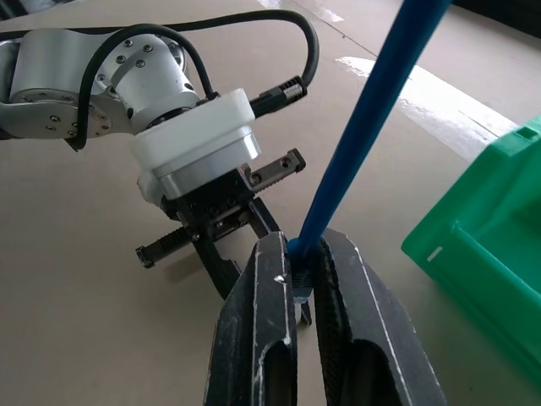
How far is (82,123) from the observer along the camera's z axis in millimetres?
211

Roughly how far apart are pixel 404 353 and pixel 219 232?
5.69 inches

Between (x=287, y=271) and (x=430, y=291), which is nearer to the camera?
(x=287, y=271)

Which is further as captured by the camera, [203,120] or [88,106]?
[88,106]

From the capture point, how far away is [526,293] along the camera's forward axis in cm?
14.5

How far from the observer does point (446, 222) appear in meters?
0.16

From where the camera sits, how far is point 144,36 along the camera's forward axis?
19.2 centimetres

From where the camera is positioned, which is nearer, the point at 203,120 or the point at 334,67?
the point at 203,120

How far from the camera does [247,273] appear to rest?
2.85 inches

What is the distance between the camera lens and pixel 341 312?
64 millimetres

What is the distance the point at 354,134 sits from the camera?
6.1cm

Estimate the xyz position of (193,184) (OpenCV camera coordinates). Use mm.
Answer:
(-34, -8, 155)

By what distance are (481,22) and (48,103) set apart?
21.11 inches

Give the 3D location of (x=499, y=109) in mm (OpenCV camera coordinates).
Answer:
(229, -92, 323)

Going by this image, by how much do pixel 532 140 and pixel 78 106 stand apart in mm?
243

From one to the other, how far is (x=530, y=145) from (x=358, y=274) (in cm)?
12.5

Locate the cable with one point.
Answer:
(363,127)

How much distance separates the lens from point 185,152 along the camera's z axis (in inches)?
5.67
